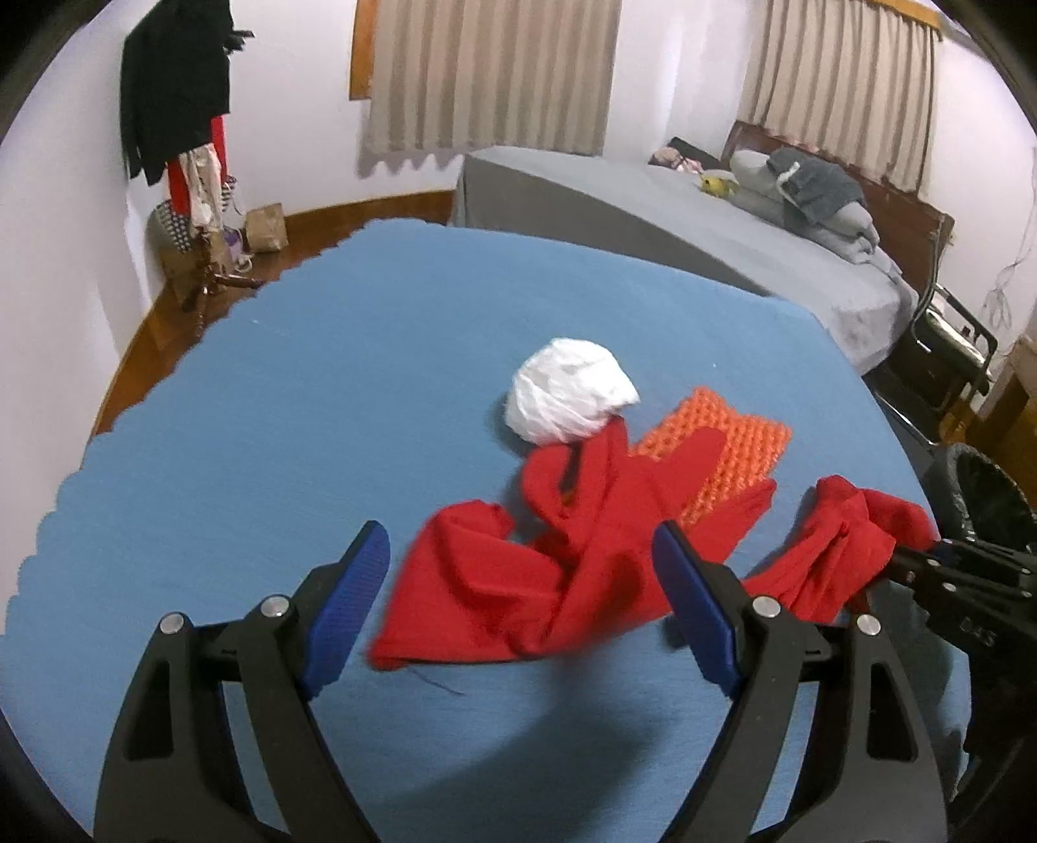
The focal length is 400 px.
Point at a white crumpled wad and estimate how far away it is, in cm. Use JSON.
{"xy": [571, 390], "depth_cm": 17.8}
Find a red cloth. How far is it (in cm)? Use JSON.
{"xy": [571, 558], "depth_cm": 13.2}
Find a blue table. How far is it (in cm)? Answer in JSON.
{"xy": [292, 403], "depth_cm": 20.5}
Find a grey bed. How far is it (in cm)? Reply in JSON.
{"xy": [681, 221], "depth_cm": 86.6}
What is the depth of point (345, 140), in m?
1.61
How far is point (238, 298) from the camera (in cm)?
132.6
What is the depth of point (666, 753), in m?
0.10
